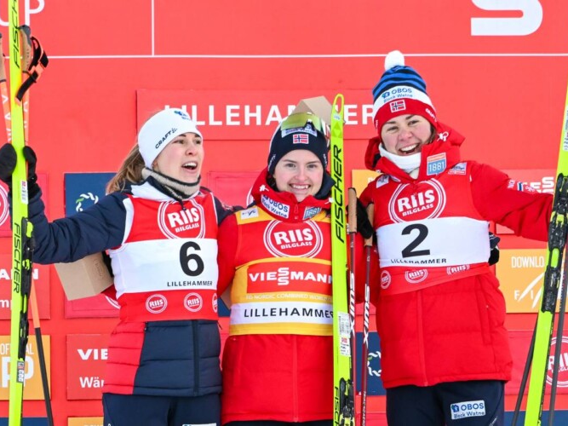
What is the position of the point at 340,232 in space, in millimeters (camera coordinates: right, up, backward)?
(207, -71, -6401)

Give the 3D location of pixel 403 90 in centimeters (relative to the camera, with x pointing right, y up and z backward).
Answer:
(46, 47, -669)

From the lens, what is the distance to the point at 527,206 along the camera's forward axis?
6203mm

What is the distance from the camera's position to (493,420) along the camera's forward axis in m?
6.02

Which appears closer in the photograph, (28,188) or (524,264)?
(28,188)

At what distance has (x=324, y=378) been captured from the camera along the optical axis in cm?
618

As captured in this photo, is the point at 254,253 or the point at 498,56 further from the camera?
the point at 498,56

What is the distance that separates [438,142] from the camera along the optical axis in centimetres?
636

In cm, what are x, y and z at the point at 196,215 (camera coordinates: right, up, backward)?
(-33, -1, -648)

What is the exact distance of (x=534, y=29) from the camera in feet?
30.3

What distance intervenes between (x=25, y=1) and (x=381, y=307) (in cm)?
343

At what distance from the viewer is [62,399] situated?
29.6ft

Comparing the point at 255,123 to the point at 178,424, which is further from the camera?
the point at 255,123

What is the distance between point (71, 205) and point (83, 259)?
267 centimetres

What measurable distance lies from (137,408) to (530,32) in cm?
400

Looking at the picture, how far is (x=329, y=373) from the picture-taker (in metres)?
6.21

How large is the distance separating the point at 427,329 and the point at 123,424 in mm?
1116

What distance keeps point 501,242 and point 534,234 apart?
9.72 feet

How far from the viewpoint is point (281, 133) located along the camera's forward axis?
6.61 m

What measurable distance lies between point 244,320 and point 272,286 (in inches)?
6.4

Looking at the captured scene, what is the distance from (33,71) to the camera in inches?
241
